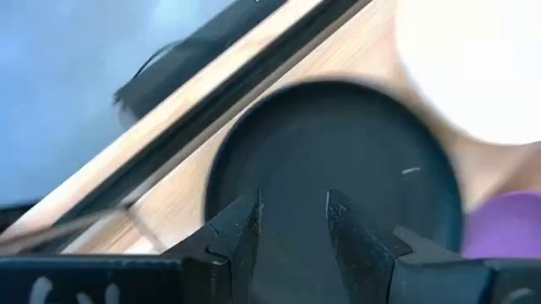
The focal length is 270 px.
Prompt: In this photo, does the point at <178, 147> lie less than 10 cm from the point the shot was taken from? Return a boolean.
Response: False

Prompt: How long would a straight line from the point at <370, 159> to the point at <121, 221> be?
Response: approx 21.9 cm

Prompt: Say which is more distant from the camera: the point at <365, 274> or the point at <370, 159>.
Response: Probably the point at <370, 159>.

